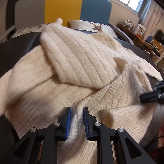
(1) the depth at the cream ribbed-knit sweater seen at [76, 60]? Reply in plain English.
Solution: It's about 0.147m away.
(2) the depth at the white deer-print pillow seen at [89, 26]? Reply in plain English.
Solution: It's about 0.608m away.
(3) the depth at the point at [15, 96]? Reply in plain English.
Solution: It's about 0.108m away.
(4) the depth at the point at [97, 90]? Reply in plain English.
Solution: It's about 0.153m away.
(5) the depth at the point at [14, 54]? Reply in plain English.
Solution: It's about 0.190m away.
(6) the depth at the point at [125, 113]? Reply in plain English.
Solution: It's about 0.127m away.
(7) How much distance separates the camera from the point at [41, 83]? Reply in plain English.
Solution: Approximately 0.143m.
